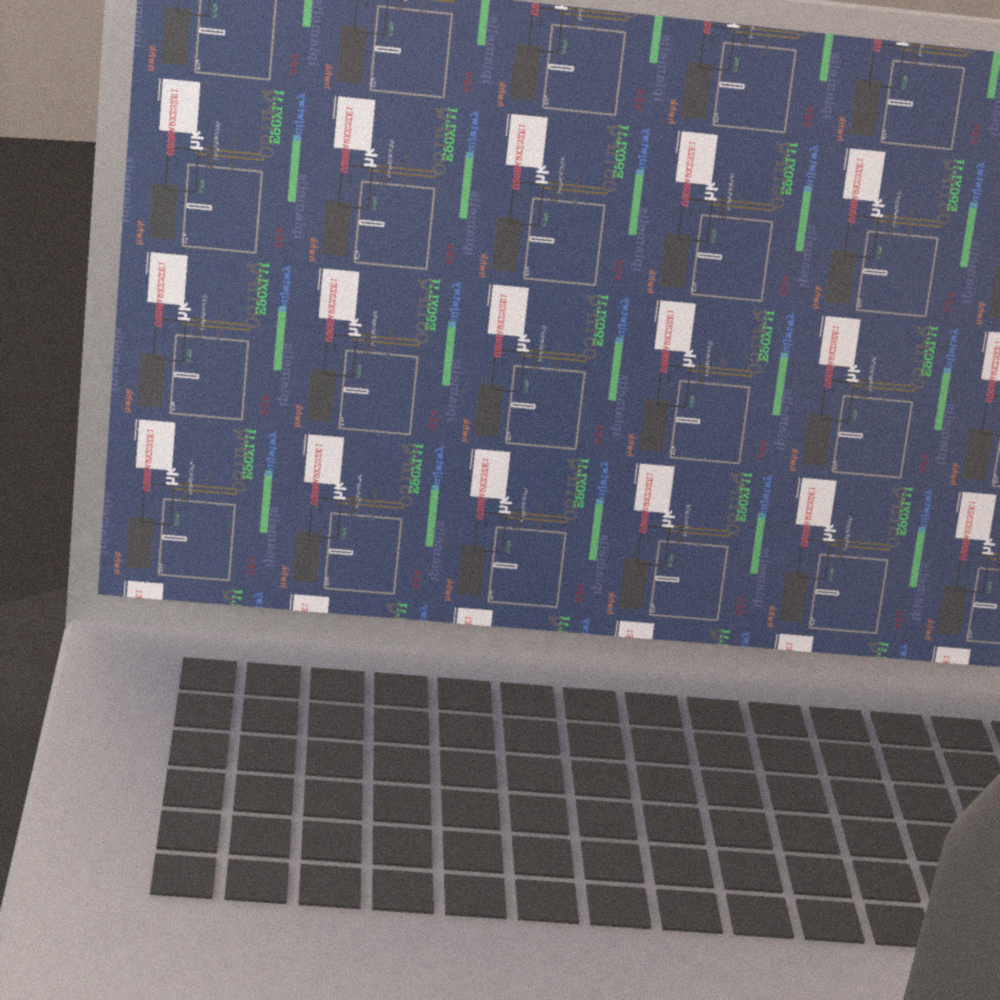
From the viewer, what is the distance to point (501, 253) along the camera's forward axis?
26.95 inches

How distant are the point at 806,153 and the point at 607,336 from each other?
0.08m

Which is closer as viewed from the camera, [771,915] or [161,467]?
[771,915]

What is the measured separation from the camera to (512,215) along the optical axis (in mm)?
682

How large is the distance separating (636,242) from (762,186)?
0.04m

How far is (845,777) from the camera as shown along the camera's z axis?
0.68 m

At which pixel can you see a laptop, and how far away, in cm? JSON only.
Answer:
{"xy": [523, 504], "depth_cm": 70.5}

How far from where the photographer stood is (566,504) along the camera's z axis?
27.79 inches

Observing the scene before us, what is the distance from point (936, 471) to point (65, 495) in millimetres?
1892

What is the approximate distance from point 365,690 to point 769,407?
0.15 meters

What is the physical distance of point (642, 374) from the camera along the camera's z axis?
2.287ft

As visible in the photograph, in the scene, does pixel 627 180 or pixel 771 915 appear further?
pixel 627 180

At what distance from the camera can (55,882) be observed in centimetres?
59.6

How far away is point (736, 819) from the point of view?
2.147 ft

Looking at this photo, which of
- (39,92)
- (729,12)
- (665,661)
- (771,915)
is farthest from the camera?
(39,92)

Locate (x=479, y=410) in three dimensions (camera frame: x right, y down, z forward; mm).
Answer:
(-6, -27, 696)

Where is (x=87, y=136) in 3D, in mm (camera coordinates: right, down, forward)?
(-606, -534, 3429)

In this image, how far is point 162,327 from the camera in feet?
2.24
